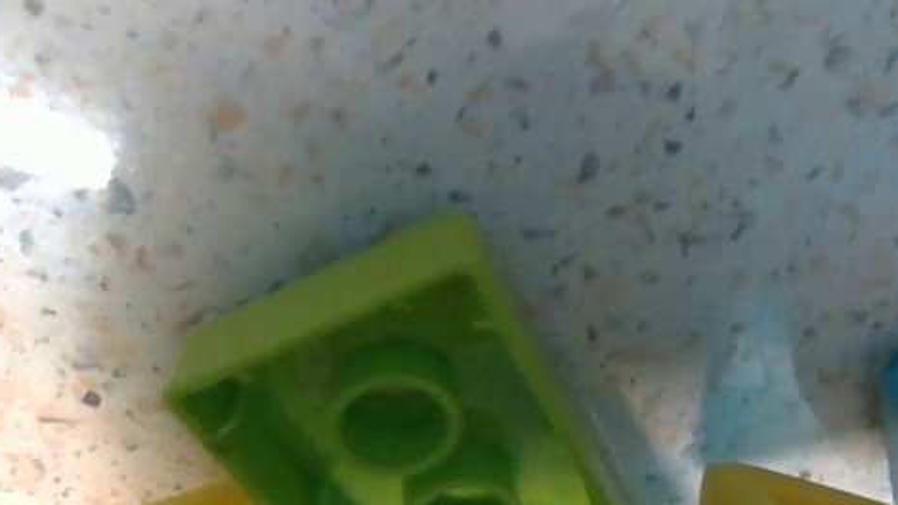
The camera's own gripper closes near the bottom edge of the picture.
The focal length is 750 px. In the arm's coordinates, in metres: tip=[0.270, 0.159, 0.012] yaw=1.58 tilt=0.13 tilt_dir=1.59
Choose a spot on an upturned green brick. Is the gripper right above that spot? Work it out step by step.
Upturned green brick: at (407, 425)
Spot straight below the gripper: (506, 500)
Offset right in the image ≈ -0.011 m
Offset up in the image ≈ 0.020 m
Image right, in the arm's axes = (cos(yaw), sin(yaw)) = (cos(1.58), sin(1.58)) = (-0.009, 1.000)
Image up, in the arm's axes = (-sin(yaw), cos(yaw)) = (-1.000, -0.009)
Move = offset right × image right + offset up × image up = -0.011 × (-0.009, 1.000) + 0.020 × (-1.000, -0.009) = (-0.020, -0.011) m
New position = tip + move = (0.270, 0.159) + (-0.020, -0.011) = (0.250, 0.148) m
Length of the move = √((-0.020)² + (-0.011)²) = 0.023 m
Lined up (within 0.02 m)? 0.023 ≥ 0.02, so no
